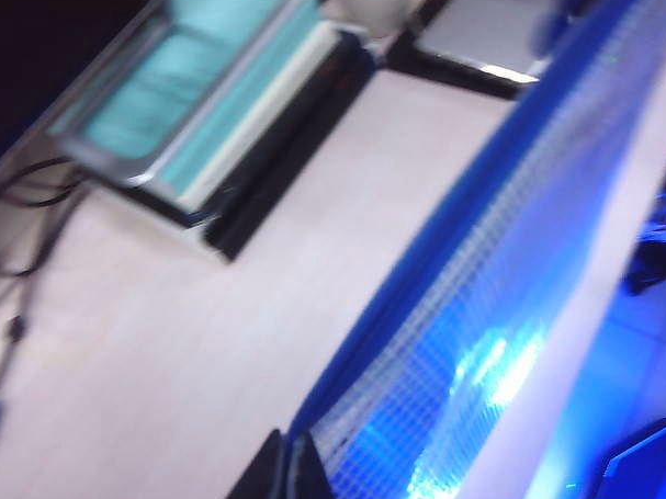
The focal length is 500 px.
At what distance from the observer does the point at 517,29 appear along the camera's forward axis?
0.536 meters

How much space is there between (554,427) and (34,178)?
58.5cm

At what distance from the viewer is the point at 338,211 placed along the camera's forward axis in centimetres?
50.2

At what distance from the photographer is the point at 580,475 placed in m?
0.967

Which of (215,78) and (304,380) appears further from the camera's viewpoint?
(215,78)

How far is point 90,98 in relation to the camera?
0.524 m

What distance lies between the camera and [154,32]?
54.8 centimetres

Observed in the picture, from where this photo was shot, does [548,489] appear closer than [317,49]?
No

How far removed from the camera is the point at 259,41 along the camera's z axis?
0.502m

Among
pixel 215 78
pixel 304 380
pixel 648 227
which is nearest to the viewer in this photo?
pixel 304 380

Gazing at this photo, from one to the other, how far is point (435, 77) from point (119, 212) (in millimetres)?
390

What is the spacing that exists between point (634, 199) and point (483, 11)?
276 millimetres

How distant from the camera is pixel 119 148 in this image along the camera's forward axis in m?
0.479

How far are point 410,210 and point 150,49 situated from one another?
0.332 metres

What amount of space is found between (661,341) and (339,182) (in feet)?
2.956

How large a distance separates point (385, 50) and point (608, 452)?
34.62 inches

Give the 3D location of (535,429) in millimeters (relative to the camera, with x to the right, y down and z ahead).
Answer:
(148, 131, 364)

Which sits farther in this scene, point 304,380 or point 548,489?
point 548,489

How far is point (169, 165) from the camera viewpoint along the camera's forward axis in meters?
0.454

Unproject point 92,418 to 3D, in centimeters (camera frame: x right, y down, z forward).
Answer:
(-21.9, 15.4, 45.9)

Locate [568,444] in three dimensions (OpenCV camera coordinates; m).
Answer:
(0.472, 0.391, 0.999)

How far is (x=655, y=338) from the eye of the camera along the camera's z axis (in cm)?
105.0

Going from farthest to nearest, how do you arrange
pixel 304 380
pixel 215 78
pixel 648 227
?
1. pixel 648 227
2. pixel 215 78
3. pixel 304 380
